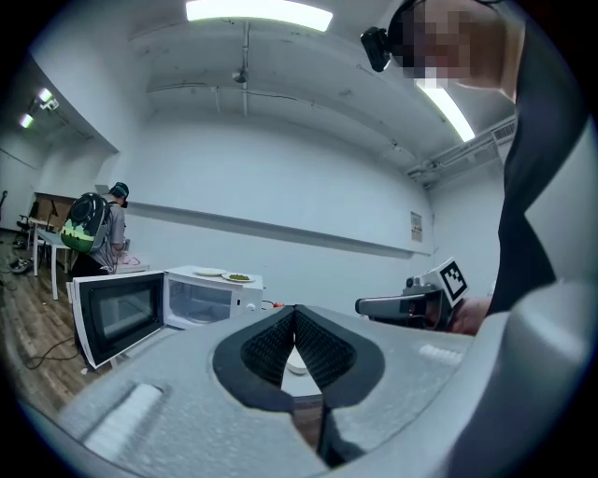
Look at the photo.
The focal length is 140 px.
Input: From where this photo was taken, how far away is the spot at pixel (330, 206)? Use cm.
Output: 181.9 cm
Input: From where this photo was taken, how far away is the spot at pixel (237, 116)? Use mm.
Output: 1636 mm
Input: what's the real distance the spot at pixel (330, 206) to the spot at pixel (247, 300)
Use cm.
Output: 159.8 cm
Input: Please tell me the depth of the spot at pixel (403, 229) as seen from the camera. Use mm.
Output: 2166 mm
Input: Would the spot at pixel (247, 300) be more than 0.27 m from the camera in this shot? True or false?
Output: true
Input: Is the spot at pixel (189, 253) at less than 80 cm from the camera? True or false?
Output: false
